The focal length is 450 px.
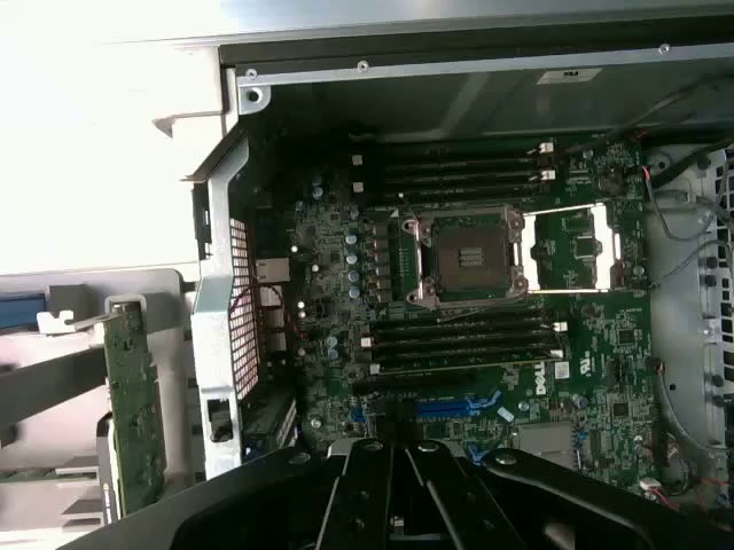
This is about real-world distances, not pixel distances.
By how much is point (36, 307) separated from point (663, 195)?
49.0 centimetres

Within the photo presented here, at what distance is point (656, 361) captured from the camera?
351mm

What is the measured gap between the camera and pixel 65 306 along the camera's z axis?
33.6cm

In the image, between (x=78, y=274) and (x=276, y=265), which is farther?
(x=78, y=274)

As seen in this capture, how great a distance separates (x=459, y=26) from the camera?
0.197 metres

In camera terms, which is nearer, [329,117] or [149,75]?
[149,75]

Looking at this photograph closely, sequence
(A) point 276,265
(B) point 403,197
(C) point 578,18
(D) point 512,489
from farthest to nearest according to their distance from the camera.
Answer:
(B) point 403,197 > (A) point 276,265 > (C) point 578,18 > (D) point 512,489

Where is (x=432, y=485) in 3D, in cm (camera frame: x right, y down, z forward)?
(1.3, 4.1, 9.0)

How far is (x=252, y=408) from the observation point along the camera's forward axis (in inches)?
11.01

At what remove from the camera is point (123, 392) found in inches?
11.64

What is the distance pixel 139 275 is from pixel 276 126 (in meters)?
0.181

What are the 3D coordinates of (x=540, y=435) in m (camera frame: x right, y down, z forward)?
(0.137, 0.122, 0.352)

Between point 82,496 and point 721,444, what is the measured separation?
0.517 metres

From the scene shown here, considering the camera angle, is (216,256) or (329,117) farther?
(329,117)

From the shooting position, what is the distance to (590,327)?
35.5 centimetres

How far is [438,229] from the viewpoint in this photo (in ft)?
1.144

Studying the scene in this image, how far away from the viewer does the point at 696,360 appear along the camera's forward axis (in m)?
0.372

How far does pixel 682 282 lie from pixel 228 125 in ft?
1.218

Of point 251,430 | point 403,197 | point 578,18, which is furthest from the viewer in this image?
point 403,197

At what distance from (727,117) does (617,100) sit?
116 mm

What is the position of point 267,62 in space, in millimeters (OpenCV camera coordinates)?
(-43, -97, 199)

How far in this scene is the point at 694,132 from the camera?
0.359 meters

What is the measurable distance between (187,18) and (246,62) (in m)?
0.028
